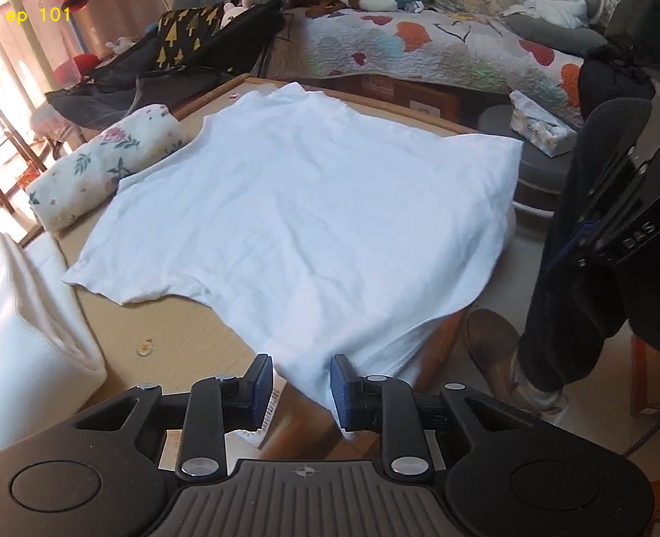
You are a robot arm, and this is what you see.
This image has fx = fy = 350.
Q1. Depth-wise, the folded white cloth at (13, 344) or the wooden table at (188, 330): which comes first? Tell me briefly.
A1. The folded white cloth.

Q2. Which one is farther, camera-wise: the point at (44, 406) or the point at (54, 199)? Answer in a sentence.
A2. I think the point at (54, 199).

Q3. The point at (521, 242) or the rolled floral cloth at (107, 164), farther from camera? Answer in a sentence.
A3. The more distant is the point at (521, 242).

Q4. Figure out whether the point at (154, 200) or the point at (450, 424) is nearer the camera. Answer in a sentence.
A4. The point at (450, 424) is nearer the lens.

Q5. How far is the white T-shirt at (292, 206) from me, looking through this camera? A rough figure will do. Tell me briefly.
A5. Close to 27cm.

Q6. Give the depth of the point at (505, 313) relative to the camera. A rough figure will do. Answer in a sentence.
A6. I'd estimate 68cm.

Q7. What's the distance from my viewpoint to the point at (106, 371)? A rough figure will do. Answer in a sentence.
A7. That's 20cm.

